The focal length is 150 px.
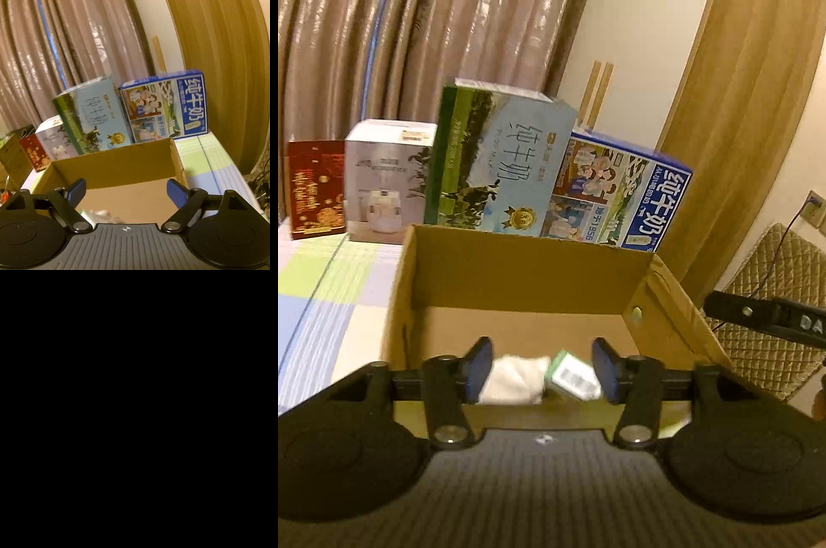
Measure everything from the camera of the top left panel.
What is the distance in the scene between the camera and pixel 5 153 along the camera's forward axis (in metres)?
0.915

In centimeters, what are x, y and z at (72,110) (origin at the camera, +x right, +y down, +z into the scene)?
(-20.0, -8.0, 46.7)

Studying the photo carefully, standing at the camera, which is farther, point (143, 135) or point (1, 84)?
point (1, 84)

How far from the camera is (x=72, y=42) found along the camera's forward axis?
1.128 metres

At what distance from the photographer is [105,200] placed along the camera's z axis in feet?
1.305

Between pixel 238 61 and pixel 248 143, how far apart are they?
0.454m

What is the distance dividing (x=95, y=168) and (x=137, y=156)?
0.118m

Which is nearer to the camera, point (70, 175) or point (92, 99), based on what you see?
point (70, 175)

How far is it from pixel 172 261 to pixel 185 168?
0.417 m

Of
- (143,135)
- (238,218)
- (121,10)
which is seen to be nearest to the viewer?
(238,218)

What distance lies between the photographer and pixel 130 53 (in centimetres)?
124.3

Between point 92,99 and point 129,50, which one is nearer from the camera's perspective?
point 92,99

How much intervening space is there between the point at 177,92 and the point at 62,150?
1.515 ft

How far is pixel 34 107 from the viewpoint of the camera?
137.7 centimetres

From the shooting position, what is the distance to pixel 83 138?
52.2cm

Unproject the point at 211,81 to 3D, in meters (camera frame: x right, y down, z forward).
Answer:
(0.309, -0.218, 0.544)

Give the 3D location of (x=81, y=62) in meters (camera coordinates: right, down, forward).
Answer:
(-0.469, -0.651, 1.228)

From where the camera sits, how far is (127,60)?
1280 millimetres

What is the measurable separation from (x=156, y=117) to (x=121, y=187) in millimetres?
257

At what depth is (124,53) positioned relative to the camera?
1252mm

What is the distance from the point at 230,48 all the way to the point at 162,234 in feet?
2.283

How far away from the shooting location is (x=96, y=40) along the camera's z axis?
1122 mm

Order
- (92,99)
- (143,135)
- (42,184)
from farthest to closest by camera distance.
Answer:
(143,135) → (92,99) → (42,184)
